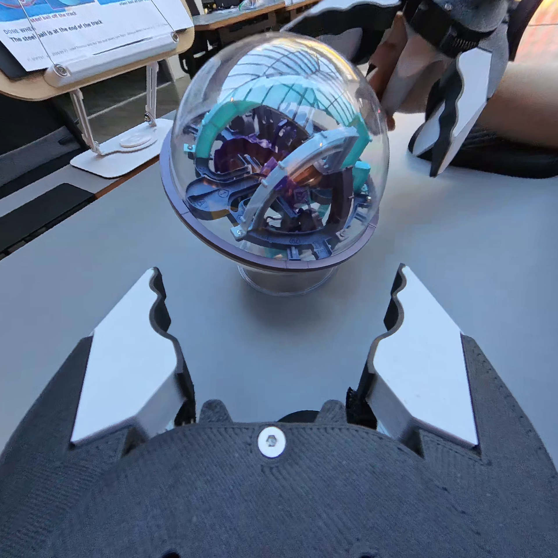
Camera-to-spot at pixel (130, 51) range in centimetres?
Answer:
Roughly 33.6 centimetres
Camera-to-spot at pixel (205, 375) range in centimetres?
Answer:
Roughly 18.7 centimetres
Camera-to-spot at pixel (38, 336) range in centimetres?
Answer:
Roughly 22.4 centimetres
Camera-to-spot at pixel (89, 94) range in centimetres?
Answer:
Roughly 366.0 centimetres
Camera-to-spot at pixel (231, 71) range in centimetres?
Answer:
Roughly 13.5 centimetres
